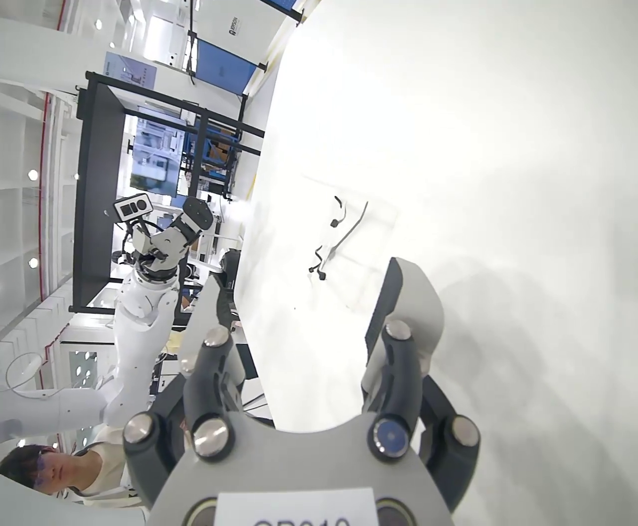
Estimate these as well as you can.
Give the depth of point column 391, row 365 relative to the camera.

0.071 m.

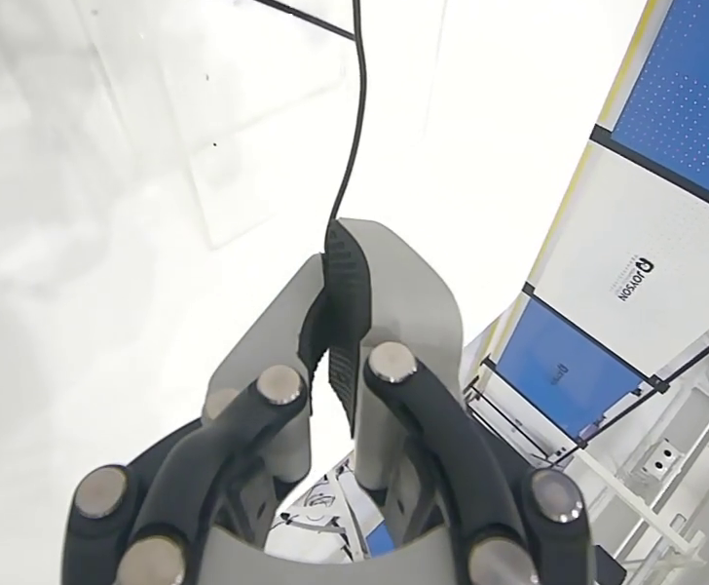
Give the depth of point column 702, row 152 relative to the camera.

1.862 m.

